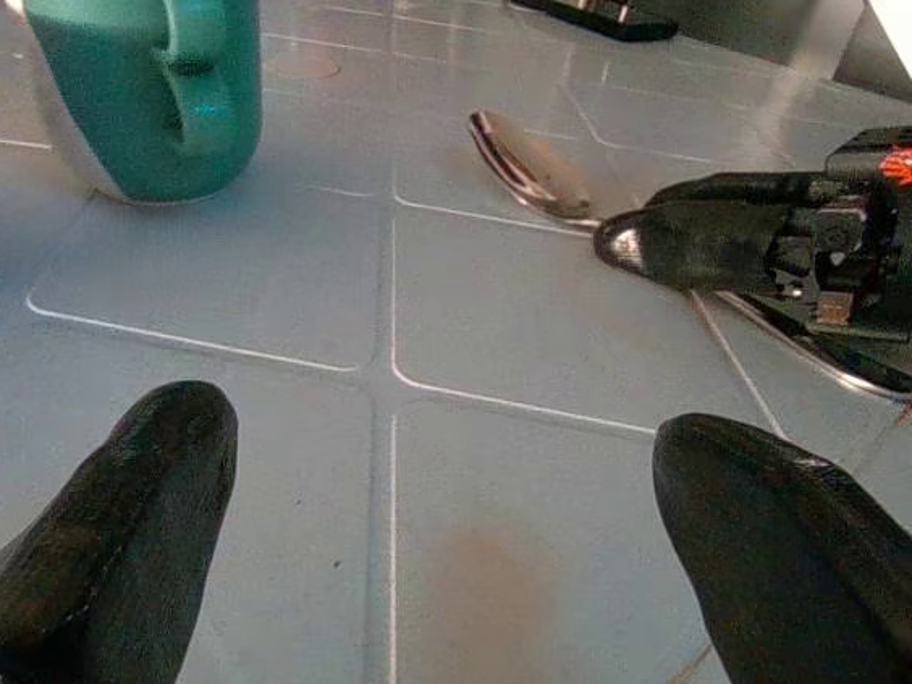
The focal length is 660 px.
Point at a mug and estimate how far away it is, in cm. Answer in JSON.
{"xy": [152, 89], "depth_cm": 19.1}
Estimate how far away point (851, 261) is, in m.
0.186
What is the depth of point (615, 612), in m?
0.135
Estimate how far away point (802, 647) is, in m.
0.069
